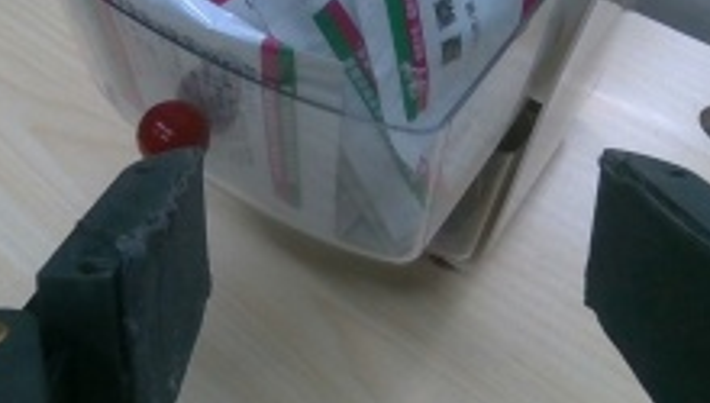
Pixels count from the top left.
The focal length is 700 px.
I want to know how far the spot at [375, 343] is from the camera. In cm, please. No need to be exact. Its depth is about 27 cm.
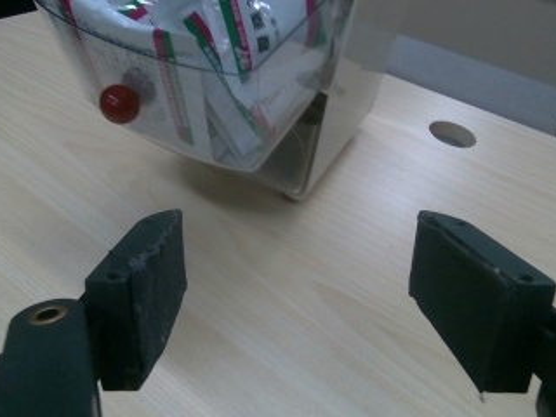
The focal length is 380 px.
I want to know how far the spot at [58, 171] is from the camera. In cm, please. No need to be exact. Its depth is about 29 cm.
